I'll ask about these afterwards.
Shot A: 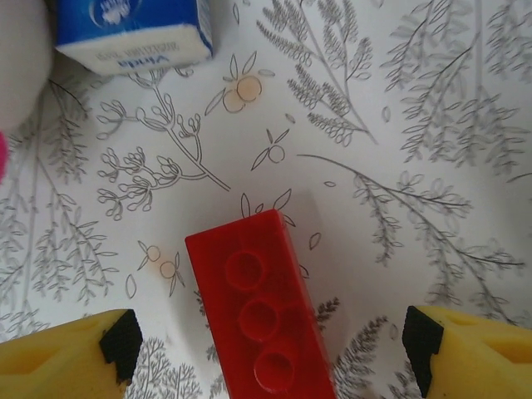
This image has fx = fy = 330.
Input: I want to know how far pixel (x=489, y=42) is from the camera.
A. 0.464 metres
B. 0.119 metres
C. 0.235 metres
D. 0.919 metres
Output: B
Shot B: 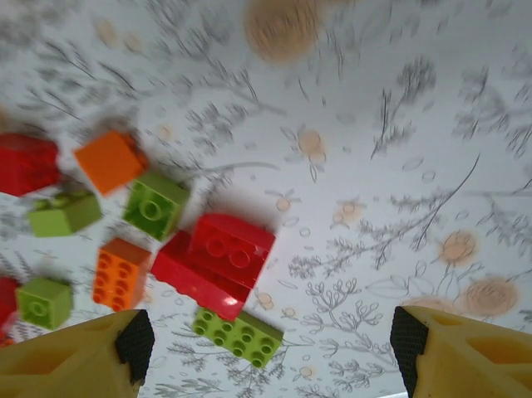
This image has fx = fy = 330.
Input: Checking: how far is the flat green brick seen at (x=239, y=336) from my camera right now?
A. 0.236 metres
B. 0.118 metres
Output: A
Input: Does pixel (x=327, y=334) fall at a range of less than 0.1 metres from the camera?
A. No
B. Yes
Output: A
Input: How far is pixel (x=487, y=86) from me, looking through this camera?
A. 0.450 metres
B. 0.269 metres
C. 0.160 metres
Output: C
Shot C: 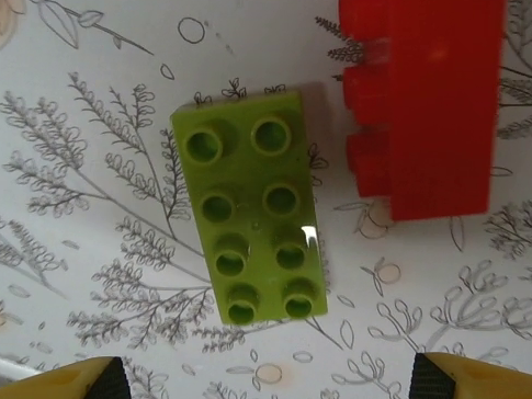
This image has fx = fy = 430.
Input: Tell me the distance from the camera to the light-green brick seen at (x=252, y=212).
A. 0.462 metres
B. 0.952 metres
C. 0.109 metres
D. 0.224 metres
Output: C
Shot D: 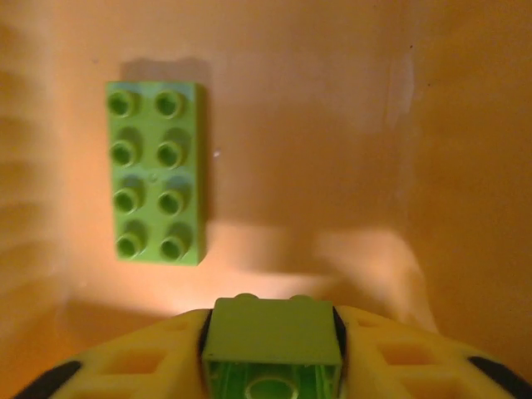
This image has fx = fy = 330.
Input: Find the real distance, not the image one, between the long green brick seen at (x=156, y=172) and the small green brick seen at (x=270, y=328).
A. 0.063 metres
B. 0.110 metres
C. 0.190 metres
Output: A
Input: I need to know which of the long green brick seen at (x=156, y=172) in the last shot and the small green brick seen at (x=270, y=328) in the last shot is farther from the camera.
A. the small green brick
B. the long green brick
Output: B
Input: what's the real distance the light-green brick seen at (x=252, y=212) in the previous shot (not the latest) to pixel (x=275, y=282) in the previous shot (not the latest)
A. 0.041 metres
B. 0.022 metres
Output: B
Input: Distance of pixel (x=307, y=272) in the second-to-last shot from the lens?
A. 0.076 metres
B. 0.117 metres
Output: B
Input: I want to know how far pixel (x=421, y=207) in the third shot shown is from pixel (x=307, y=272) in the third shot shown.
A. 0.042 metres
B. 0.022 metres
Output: A
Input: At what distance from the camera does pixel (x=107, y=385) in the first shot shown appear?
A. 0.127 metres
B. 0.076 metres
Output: B
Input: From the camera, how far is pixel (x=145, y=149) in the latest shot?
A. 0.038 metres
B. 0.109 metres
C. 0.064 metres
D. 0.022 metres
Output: B
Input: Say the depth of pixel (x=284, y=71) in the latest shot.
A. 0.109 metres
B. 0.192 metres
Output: A
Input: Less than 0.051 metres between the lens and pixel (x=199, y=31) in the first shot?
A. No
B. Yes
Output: A
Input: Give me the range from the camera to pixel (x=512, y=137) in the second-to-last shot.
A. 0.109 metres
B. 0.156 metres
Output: A
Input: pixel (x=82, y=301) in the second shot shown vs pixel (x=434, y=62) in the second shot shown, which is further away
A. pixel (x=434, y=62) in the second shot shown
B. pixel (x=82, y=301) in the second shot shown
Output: B
